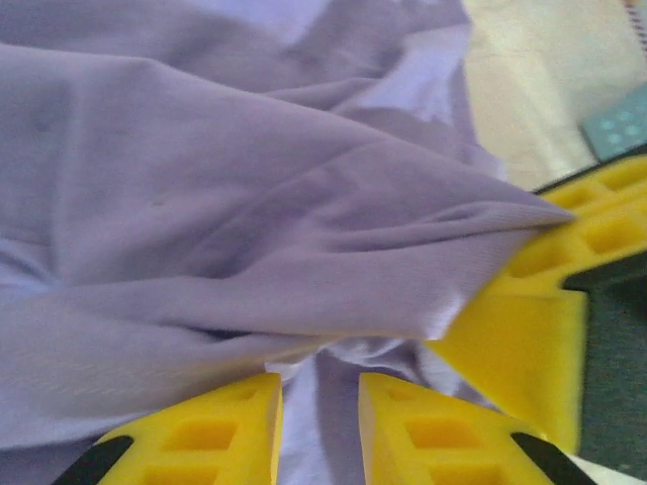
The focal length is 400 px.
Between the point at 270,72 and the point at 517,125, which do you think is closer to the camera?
the point at 270,72

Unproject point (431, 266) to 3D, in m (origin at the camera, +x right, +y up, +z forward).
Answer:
(0.022, -0.004, 0.078)

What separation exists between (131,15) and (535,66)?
1.246ft

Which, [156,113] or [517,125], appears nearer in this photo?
[156,113]

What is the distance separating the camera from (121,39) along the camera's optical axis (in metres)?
0.159

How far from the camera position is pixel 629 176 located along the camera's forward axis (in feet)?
0.282

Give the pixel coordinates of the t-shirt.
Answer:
(253,202)

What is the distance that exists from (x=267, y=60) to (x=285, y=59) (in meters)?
0.011

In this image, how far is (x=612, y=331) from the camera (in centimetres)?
6.1

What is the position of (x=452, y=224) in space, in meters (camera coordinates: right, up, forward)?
(0.028, 0.004, 0.083)

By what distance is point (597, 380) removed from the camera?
0.064 m

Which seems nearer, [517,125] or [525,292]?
[525,292]

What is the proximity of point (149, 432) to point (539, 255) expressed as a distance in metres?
0.078

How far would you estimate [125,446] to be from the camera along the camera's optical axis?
61 mm

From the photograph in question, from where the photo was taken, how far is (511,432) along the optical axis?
6.3 centimetres

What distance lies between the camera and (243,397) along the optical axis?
0.258ft

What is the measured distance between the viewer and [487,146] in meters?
0.322

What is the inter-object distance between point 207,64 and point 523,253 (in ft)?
0.512
